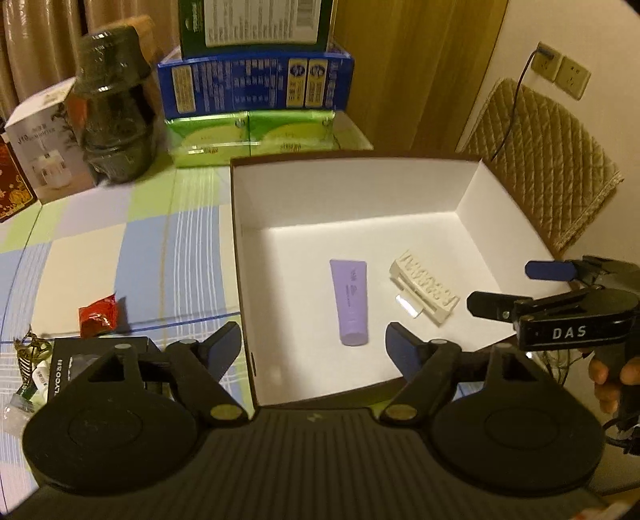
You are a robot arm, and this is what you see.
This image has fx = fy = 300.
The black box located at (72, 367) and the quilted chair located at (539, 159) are 914 mm apart.
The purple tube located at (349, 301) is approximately 34 mm in width.
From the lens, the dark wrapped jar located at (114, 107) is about 321 mm away.
